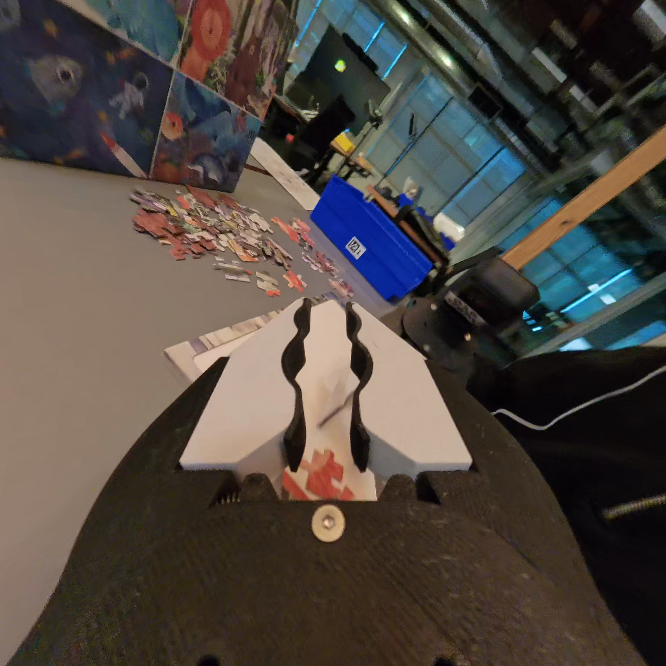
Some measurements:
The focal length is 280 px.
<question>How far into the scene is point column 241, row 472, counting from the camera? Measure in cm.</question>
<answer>6.3 cm.</answer>
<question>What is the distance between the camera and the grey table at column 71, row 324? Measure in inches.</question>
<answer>6.7 in.</answer>
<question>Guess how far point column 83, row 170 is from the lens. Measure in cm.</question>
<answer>25.9 cm.</answer>
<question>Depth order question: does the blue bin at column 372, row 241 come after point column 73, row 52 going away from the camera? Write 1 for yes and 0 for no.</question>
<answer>1</answer>
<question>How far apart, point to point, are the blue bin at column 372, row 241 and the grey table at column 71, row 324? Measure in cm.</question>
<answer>52.8 cm.</answer>
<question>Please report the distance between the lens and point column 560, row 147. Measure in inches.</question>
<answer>162.4 in.</answer>
